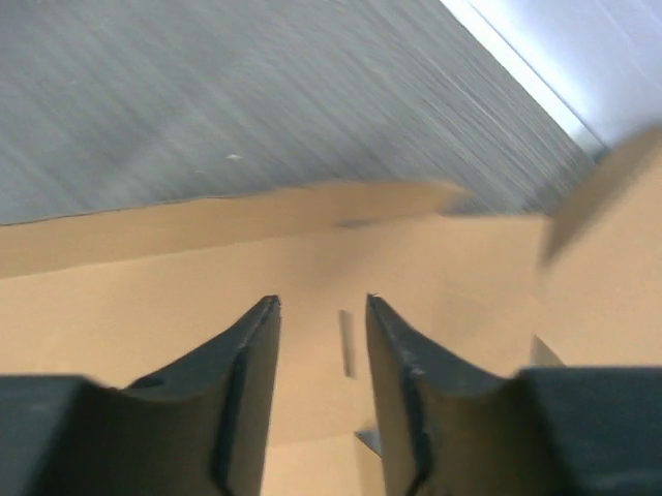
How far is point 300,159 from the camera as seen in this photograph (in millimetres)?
320

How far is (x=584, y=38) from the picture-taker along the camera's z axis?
0.960 ft

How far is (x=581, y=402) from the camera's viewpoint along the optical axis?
0.107ft

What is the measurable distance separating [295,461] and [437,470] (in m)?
0.292

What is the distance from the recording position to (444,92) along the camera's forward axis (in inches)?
12.91

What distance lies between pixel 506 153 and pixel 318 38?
17.8cm

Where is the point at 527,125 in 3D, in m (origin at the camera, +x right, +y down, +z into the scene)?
(0.166, -0.105, 0.333)

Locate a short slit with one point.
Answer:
(343, 344)

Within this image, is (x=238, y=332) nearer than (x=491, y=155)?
Yes

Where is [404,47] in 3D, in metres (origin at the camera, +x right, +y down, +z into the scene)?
(0.064, -0.166, 0.325)

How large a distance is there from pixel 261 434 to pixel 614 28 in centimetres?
33.4

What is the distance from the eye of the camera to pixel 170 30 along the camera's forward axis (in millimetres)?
313

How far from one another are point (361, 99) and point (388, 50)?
4.6 centimetres

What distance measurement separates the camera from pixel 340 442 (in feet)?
1.059

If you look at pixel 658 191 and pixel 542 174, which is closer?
pixel 658 191

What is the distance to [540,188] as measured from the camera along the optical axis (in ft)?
1.094

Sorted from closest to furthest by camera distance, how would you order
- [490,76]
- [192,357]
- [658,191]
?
[192,357] → [658,191] → [490,76]

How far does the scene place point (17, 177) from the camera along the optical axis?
1.002 ft
